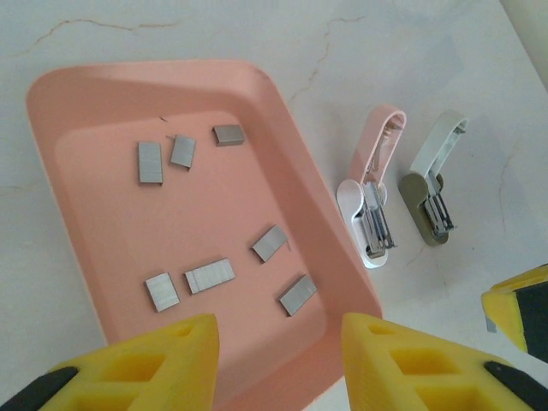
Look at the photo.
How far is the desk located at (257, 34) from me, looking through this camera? ~28.0 centimeters
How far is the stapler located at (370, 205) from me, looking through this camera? ~24.3 centimeters
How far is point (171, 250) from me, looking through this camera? ~18.5 centimeters
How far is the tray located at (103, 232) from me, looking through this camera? ~17.2 centimeters
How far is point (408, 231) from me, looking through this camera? ~28.2 centimeters
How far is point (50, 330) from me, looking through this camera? ~14.9 centimeters
